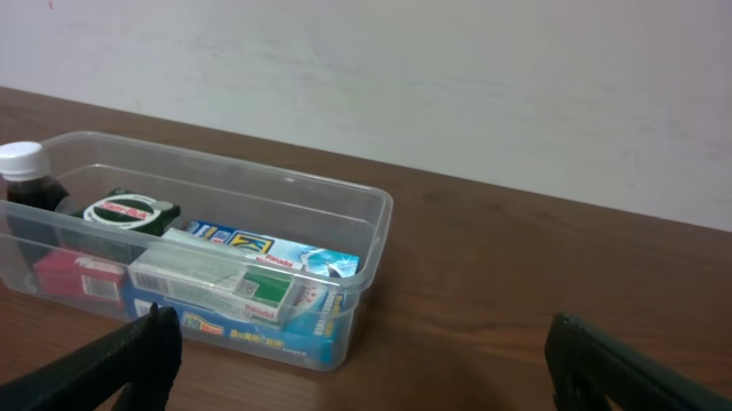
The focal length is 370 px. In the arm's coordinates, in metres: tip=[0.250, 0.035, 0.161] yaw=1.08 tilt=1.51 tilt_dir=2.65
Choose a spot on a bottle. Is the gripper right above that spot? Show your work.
Bottle: pixel (23, 171)
Where the gripper would land: below the picture
Offset right in the picture ≈ -0.255 m
Offset up in the picture ≈ 0.186 m
Picture right, in the arm's axes = (cos(yaw), sin(yaw)) = (cos(1.08), sin(1.08)) = (0.471, 0.882)
Picture up, in the arm's axes = (-sin(yaw), cos(yaw)) = (-0.882, 0.471)
Move = offset right * picture right + offset up * picture up = -0.255 * (0.471, 0.882) + 0.186 * (-0.882, 0.471) = (-0.284, -0.137) m
New position = tip + move = (0.250, 0.035) + (-0.284, -0.137) = (-0.034, -0.102) m
Distance to move = sqrt((-0.284)^2 + (-0.137)^2) = 0.315 m
Lined up (within 0.02 m)? 0.315 >= 0.02, so no
